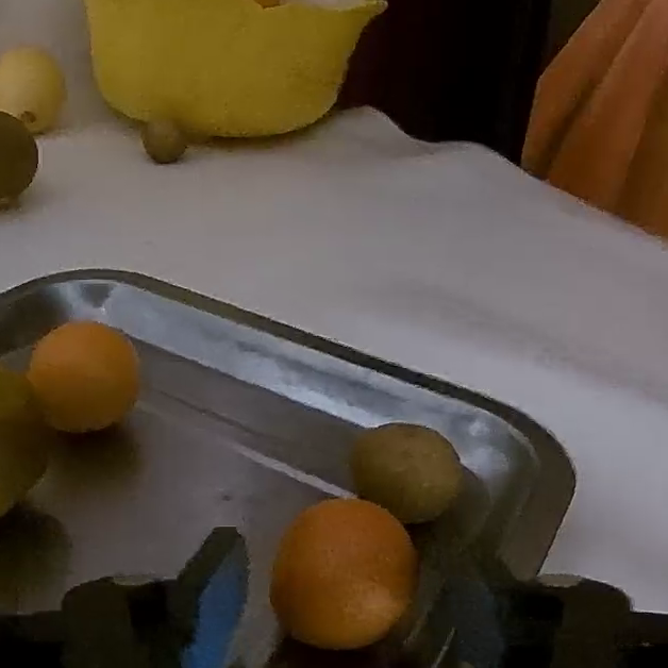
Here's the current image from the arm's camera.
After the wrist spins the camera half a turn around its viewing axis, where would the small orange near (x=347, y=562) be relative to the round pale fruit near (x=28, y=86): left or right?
left
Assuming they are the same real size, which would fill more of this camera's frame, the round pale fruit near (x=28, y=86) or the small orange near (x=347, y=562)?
the small orange
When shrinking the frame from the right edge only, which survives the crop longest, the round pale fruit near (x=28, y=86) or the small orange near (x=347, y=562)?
the round pale fruit
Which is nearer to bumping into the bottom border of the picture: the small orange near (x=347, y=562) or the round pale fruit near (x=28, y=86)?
the small orange
